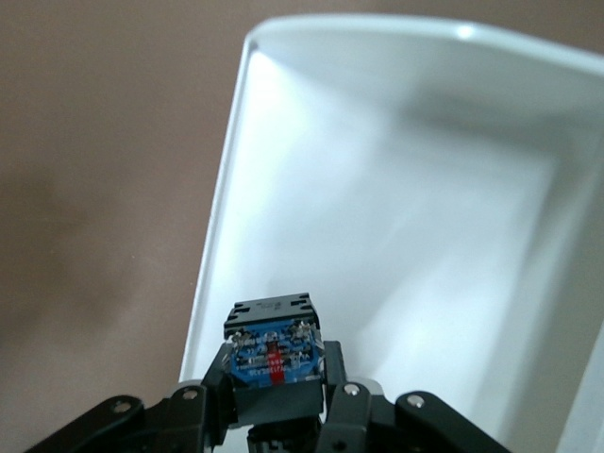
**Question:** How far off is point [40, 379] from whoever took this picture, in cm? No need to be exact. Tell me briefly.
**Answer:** About 34 centimetres from the camera.

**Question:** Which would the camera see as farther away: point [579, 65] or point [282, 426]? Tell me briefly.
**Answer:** I'd go with point [579, 65].

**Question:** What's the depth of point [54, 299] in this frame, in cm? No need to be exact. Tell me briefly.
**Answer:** I'd estimate 33 centimetres.

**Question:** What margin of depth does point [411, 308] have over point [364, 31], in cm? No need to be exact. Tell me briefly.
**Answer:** By about 13 centimetres.

